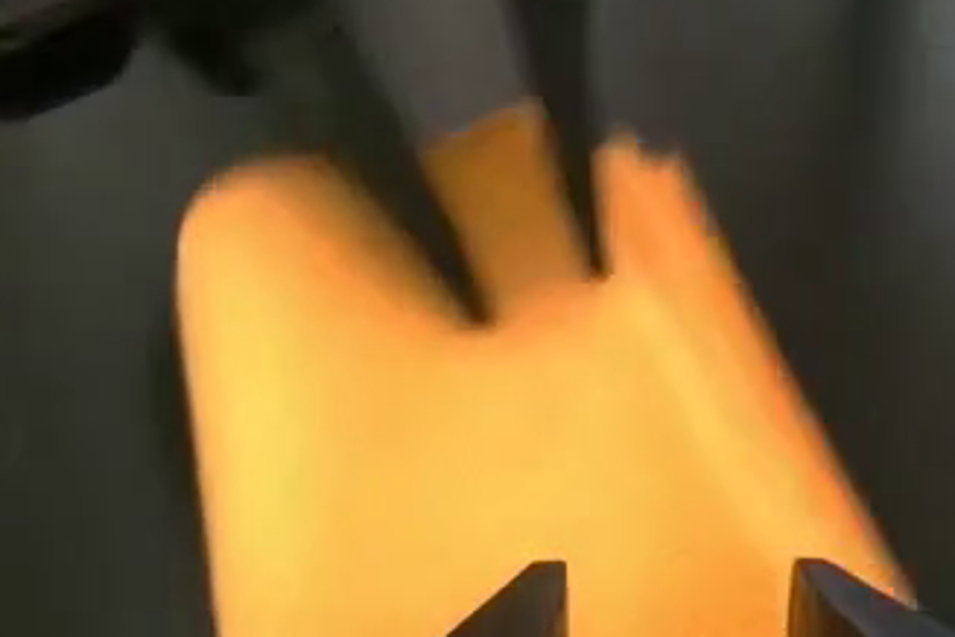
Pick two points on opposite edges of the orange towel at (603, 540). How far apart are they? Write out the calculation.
True size ≈ 11.3 cm
Edge pixels: (215, 588), (859, 509)
Size in pixels = √((859 - 215)² + (588 - 509)²) = 649 px
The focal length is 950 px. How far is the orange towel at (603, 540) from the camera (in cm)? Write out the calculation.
Distance = focal length · true size / size in pixels = 950 · 11.3 / 649 = 16.5 cm
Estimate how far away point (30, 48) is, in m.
0.185
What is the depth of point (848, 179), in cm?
22.4
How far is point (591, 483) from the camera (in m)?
0.163
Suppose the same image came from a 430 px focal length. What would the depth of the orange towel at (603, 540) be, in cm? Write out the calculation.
Distance = focal length · true size / size in pixels = 430 · 11.3 / 649 = 7.5 cm
